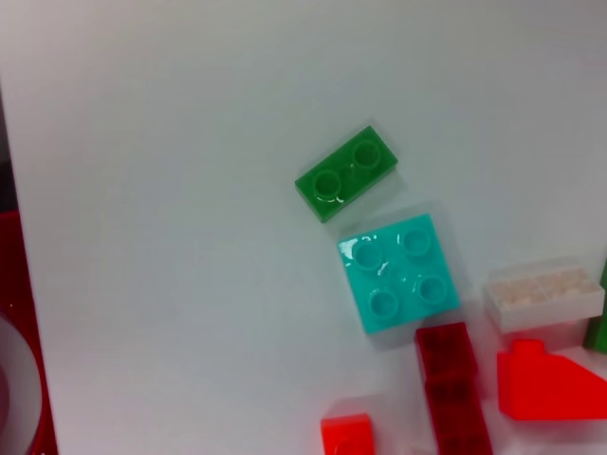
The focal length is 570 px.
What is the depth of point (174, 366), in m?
0.189
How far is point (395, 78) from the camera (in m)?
0.198
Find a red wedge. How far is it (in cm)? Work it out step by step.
Position in the image: (550, 384)
Endpoints: (551, 354), (551, 420)
Size in the image = 420 - 354 = 66 px
Real size ≈ 2.0 cm
Distance from the camera = focal length × real size / size in the image = 570 × 2.0 / 66 = 17.3 cm
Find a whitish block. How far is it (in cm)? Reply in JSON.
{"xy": [542, 295], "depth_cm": 17.8}
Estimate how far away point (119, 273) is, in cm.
19.3
